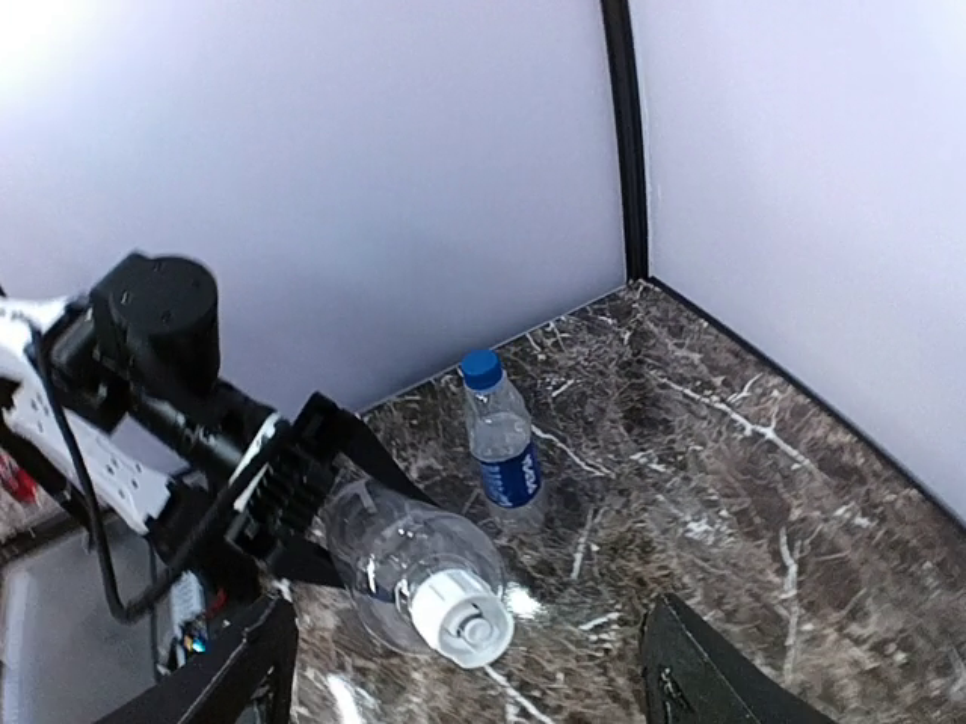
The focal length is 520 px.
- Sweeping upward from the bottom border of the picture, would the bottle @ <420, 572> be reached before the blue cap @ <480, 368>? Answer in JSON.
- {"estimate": "yes"}
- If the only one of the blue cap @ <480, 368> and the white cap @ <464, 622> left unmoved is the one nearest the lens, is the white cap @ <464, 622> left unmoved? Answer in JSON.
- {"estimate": "yes"}
